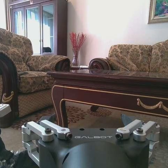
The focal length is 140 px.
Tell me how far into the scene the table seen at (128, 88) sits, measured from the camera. 76.7 cm
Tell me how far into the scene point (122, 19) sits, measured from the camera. 270.7 cm
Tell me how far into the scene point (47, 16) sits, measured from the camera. 305.5 cm
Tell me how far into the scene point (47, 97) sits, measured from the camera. 159.2 cm
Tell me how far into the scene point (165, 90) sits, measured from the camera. 69.1 cm
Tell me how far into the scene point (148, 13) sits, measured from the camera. 250.3 cm
